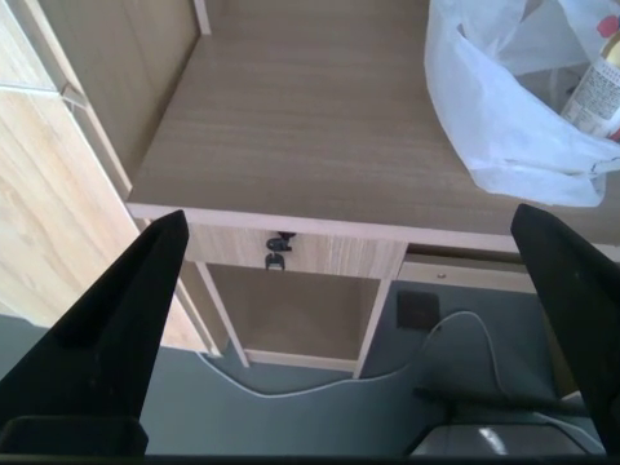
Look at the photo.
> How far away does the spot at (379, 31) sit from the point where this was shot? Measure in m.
about 0.659 metres
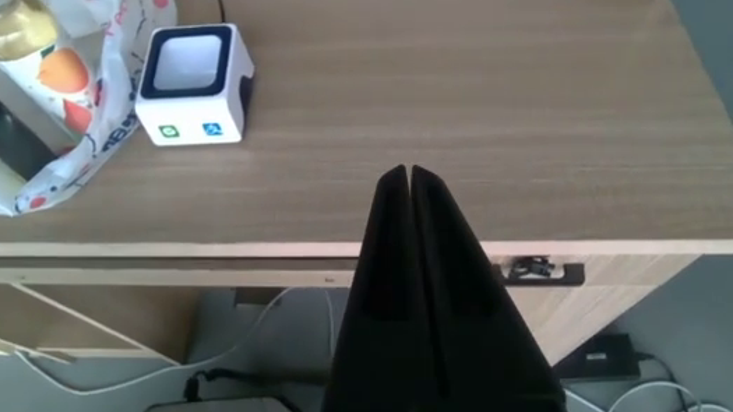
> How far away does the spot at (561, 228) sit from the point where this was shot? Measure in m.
about 0.411 metres
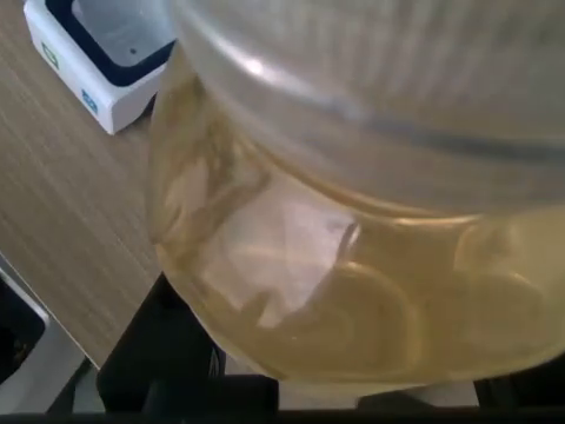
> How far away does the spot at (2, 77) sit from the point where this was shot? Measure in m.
about 0.306 metres
